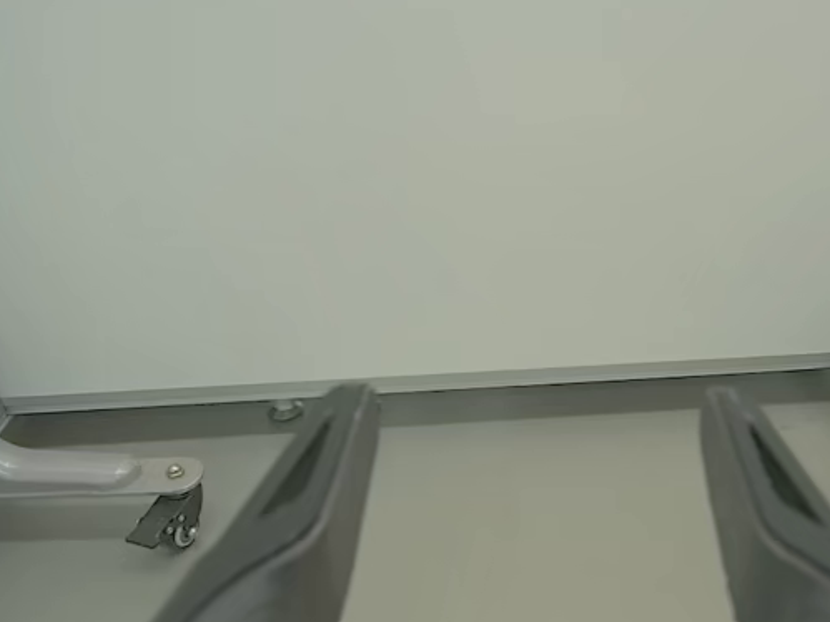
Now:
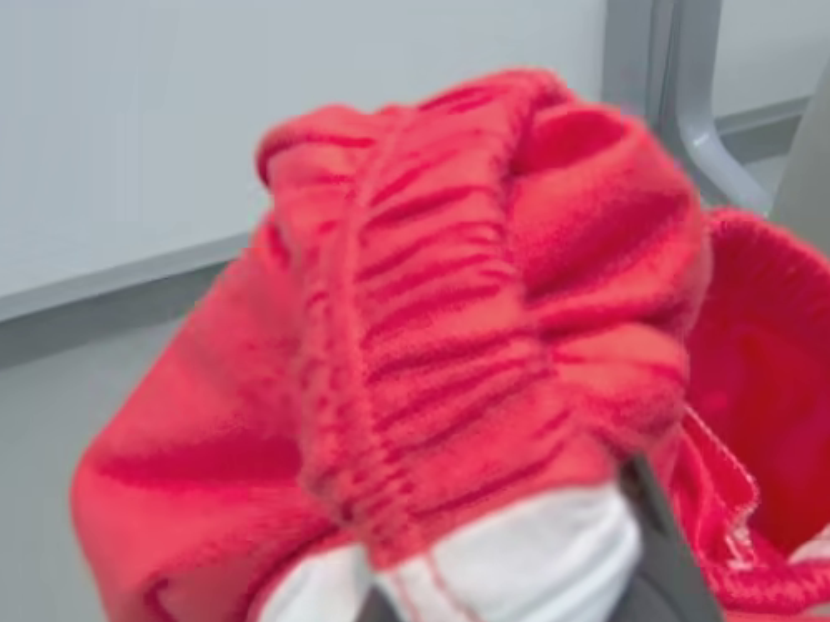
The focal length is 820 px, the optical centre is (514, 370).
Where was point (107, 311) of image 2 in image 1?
[478, 404]
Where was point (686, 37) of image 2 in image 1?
out of view
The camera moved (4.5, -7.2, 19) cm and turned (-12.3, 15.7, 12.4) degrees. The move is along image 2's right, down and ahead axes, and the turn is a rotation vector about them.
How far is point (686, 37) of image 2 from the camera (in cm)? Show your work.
Same point in image 1: out of view, so can't triangulate
Depth by eye ≈ 69.5 cm
